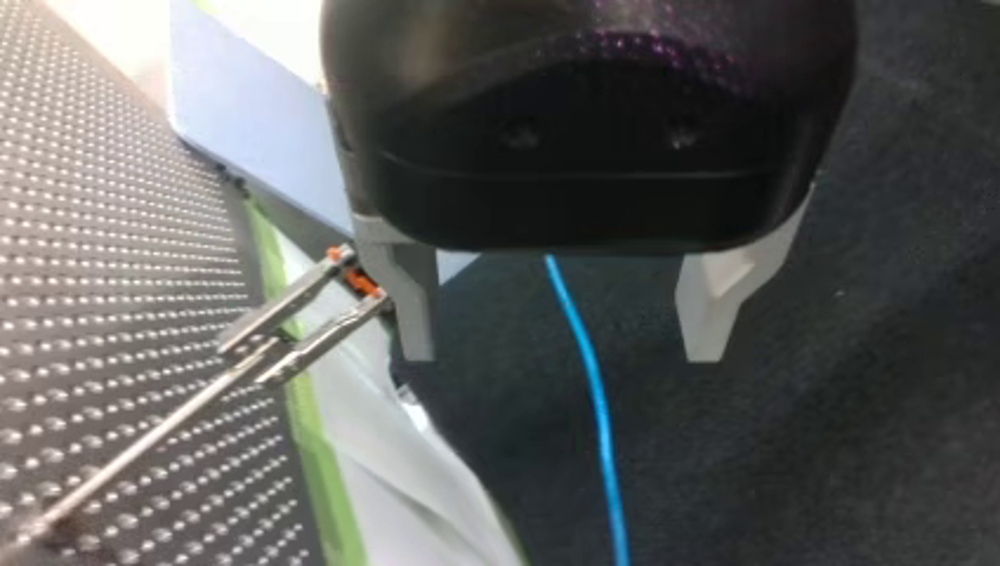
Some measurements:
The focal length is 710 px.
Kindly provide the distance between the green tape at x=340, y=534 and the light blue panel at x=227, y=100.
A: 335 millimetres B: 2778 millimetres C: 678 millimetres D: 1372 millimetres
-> C
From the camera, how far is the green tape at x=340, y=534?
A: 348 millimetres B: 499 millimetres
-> B
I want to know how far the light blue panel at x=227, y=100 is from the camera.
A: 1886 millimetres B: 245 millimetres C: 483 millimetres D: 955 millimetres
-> D
